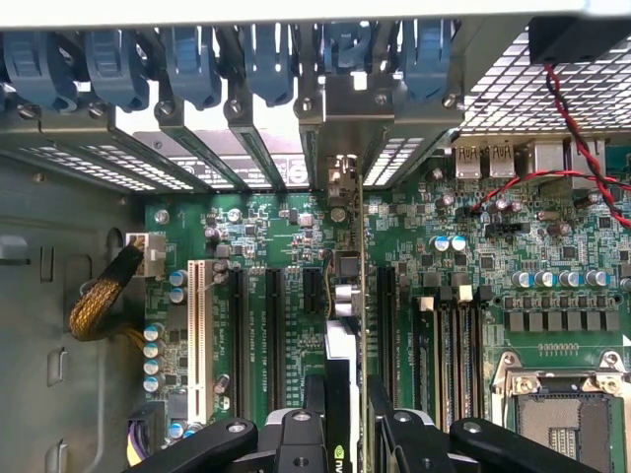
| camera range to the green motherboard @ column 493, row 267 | 21.6 centimetres |
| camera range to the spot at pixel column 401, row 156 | 14.9 centimetres |
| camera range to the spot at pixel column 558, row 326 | 20.9 centimetres |
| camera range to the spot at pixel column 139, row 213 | 22.1 centimetres |
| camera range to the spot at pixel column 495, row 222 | 21.5 centimetres |
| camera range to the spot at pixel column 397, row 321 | 21.6 centimetres |
